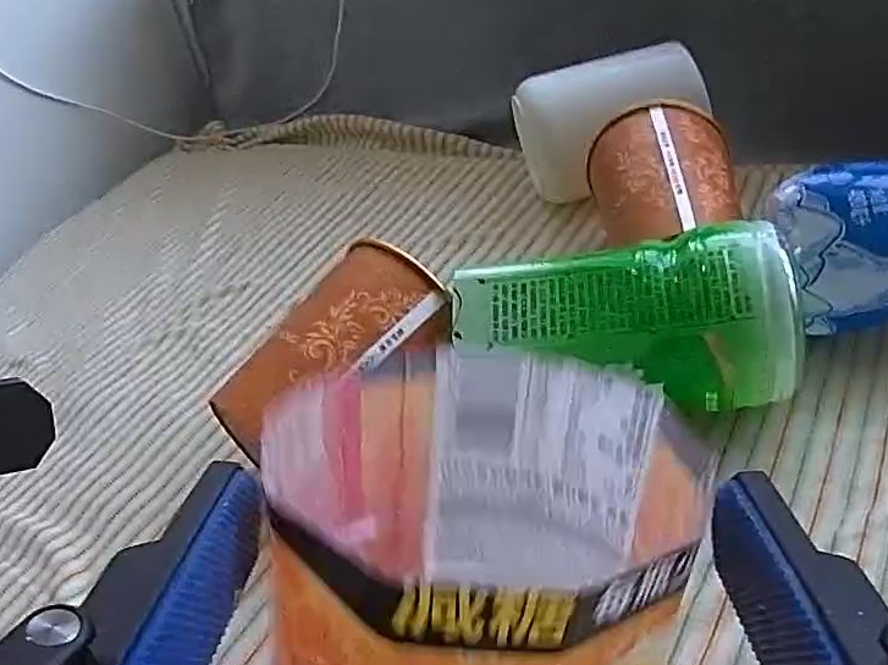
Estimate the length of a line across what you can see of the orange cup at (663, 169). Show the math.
Actual size ≈ 6.4 cm
Edges: (590, 188), (729, 153)
Apparent size = sqrt((729 - 590)^2 + (188 - 153)^2) = 143 px
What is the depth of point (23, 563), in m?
0.260
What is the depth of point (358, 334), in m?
0.255
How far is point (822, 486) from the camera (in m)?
0.224
